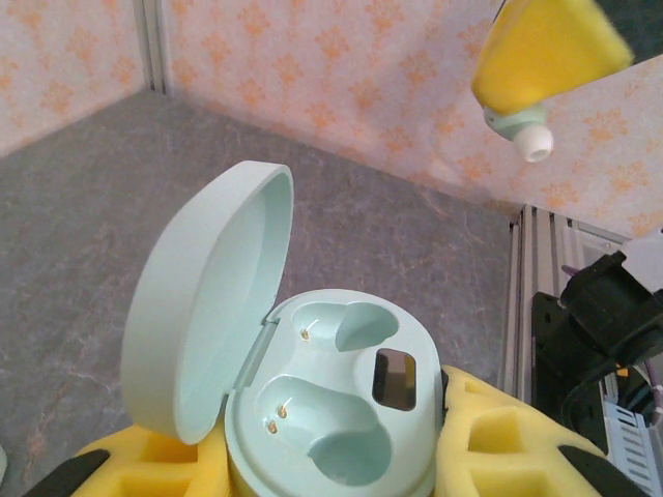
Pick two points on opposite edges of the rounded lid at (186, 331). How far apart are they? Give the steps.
Real size ≈ 4.8 cm
Opposite edges: (142, 425), (266, 164)
Apparent size = √((266 - 142)² + (425 - 164)²) = 289 px
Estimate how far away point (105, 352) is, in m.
0.385
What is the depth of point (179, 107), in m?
0.742
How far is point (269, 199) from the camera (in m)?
0.091
